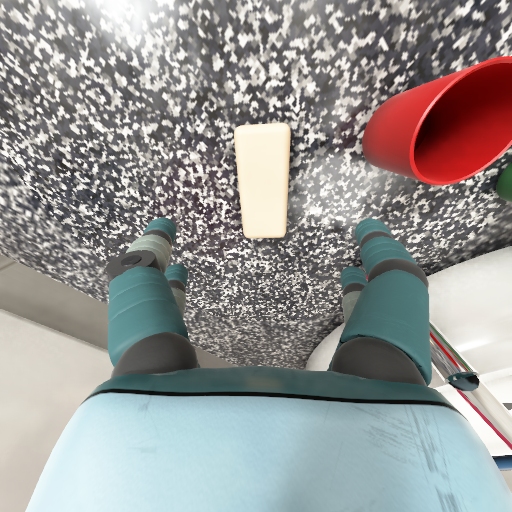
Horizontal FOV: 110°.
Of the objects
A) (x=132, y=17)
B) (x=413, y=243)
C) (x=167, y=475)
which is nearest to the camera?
(x=167, y=475)

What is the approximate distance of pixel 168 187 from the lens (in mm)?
219

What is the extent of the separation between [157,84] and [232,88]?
0.230 ft

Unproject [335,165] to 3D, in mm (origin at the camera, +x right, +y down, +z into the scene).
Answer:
(88, -100, 199)

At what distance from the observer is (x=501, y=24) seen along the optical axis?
0.462 feet

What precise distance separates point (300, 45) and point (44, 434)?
1.844ft

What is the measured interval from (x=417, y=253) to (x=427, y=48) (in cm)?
21.8

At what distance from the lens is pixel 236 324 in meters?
0.361

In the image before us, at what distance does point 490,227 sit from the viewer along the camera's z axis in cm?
23.1

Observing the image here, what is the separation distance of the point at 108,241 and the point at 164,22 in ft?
0.824

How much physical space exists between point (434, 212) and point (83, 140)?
0.416 meters

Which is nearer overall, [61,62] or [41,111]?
[61,62]

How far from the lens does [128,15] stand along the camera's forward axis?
0.478 feet

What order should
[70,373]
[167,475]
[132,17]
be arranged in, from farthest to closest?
[70,373], [132,17], [167,475]

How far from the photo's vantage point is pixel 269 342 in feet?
1.284

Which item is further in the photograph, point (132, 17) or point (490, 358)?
point (490, 358)

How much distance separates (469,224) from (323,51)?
10.42 inches

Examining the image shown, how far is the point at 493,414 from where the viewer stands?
0.142m

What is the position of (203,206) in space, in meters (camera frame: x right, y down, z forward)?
(-0.067, -0.063, 0.231)

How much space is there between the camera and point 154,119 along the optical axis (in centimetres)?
18.3

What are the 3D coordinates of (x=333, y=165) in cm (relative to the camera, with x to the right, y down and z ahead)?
(8.6, -10.0, 19.9)

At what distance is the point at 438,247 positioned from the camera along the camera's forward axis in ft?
0.818

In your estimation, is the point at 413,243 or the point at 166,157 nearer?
the point at 166,157
